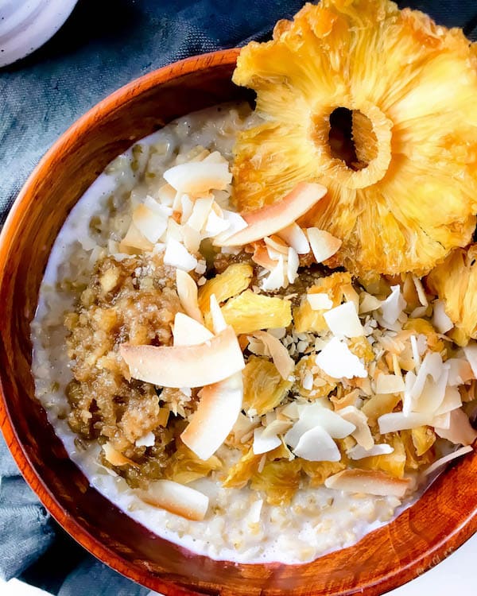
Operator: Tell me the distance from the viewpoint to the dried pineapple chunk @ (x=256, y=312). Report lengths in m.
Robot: 0.343
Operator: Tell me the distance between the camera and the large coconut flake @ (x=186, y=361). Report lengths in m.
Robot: 0.339
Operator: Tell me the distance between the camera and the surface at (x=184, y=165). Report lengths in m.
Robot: 0.356
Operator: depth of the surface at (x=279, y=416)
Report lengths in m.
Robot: 0.354
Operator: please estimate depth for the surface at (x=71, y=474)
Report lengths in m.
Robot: 0.364
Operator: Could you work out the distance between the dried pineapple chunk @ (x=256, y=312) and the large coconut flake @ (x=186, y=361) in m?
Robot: 0.026
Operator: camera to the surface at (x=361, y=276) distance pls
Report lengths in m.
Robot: 0.359
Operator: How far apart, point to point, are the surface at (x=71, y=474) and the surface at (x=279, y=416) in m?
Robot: 0.071
